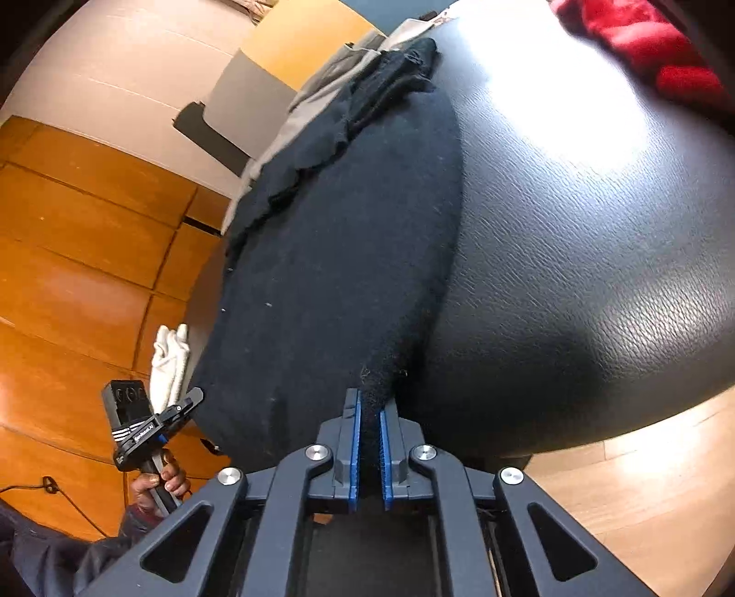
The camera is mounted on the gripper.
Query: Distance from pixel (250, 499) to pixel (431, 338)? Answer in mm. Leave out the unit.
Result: 95
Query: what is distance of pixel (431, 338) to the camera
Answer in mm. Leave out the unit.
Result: 123
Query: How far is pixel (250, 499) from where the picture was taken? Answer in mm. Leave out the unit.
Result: 61
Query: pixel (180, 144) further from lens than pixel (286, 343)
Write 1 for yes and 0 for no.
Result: 1
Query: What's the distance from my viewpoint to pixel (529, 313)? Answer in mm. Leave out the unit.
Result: 96
